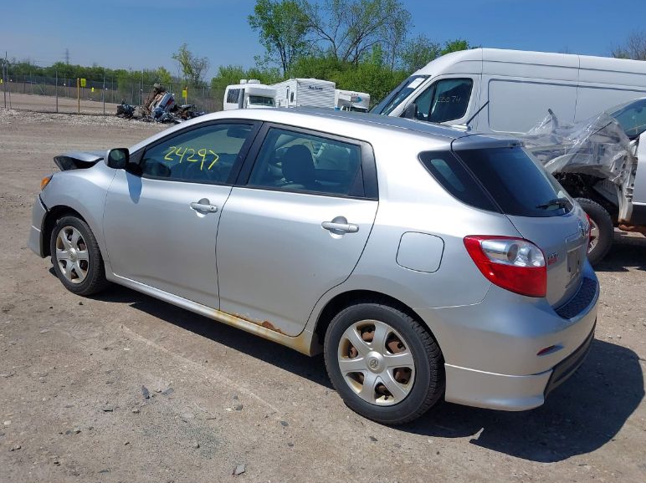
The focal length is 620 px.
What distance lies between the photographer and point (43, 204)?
17.3 feet

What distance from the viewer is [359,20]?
56.0 m

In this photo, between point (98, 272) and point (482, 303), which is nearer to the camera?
point (482, 303)

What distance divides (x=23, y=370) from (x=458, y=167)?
3.00m

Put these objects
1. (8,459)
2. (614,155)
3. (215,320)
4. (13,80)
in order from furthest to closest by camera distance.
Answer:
(13,80)
(614,155)
(215,320)
(8,459)

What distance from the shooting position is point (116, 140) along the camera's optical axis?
21.4 meters

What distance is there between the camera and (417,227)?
11.0ft

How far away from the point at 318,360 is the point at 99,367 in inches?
59.1

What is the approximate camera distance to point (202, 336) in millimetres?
4697

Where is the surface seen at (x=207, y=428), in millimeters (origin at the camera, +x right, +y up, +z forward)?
(-652, -1052, 3476)

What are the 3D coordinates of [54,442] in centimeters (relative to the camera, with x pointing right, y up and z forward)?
(-140, -105, 322)

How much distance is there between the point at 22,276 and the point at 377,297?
3.76m

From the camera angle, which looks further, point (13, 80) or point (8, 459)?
point (13, 80)

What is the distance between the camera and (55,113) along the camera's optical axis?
29.7 m

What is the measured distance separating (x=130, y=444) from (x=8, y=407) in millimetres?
825

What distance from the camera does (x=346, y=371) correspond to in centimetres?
367

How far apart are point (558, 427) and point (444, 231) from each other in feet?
4.94

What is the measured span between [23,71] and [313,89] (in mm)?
31766

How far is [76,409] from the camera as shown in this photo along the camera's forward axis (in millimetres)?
3533

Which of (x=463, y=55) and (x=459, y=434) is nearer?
(x=459, y=434)

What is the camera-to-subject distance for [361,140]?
12.3 feet

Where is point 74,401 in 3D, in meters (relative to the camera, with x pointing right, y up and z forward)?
(-1.46, -0.94, 3.62)

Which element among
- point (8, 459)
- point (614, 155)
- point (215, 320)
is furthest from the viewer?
point (614, 155)
